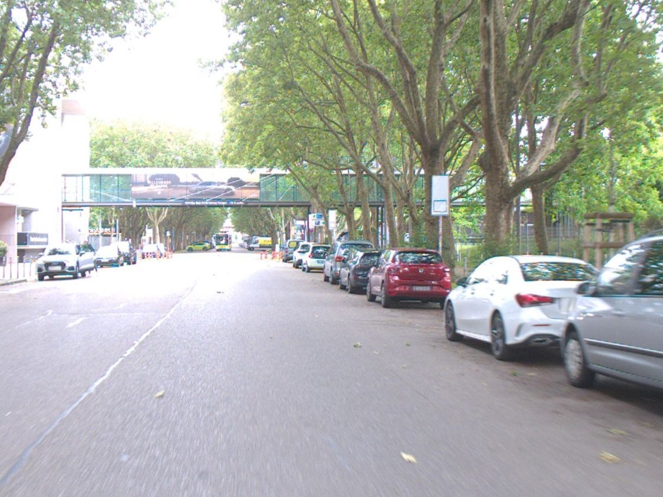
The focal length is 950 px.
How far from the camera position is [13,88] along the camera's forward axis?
44.9m

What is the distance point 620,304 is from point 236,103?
4296 centimetres

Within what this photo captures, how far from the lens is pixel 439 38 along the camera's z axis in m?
35.4

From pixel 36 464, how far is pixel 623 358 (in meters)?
6.18

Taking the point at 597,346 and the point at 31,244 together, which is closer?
the point at 597,346

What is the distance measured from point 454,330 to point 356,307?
8342mm

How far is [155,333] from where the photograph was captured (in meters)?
16.4

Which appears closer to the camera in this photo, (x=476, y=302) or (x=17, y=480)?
(x=17, y=480)

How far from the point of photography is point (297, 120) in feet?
187

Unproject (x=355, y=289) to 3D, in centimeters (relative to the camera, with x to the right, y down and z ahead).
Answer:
(77, 127, 3134)

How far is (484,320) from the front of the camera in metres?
14.6

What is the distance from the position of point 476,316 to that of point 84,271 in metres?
32.5

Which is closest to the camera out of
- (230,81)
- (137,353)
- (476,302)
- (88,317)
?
(137,353)

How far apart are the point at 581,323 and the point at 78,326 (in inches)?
406

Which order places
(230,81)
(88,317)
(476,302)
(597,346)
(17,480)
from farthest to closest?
(230,81), (88,317), (476,302), (597,346), (17,480)

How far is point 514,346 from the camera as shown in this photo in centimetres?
1345

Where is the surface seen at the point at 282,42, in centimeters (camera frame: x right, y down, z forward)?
(-215, -858, 4154)

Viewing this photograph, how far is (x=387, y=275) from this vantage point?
24838 mm

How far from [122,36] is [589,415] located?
3490 cm

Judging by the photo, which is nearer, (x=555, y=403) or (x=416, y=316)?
(x=555, y=403)

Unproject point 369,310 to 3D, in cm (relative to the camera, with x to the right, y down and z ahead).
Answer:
(92, 143, 2327)

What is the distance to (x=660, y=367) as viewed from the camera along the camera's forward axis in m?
9.12

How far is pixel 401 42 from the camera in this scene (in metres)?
37.6
